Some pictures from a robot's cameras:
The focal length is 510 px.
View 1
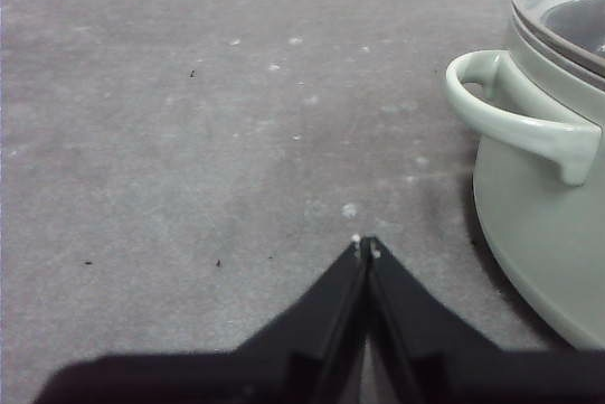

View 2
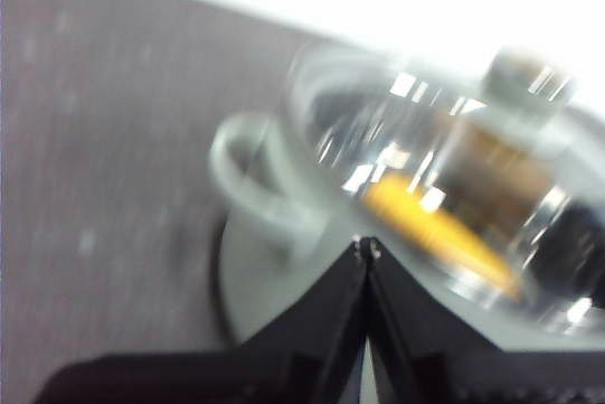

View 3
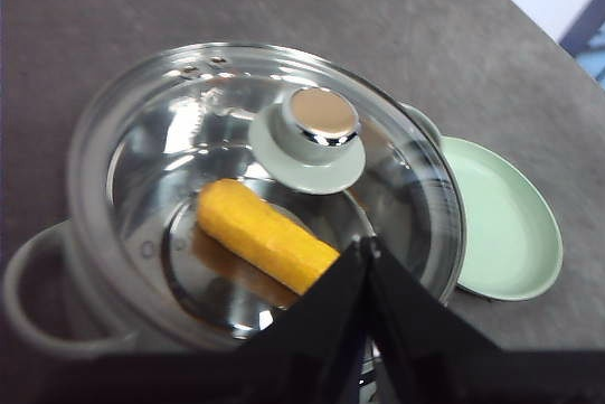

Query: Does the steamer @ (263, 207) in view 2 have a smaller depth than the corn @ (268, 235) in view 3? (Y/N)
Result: Y
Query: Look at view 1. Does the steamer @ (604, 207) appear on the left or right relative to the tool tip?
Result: right
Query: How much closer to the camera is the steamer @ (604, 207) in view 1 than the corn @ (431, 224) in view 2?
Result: 5.2 inches
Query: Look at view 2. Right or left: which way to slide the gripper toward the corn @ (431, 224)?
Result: right
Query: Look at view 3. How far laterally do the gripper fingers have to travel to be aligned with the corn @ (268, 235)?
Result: 2.6 inches to the left
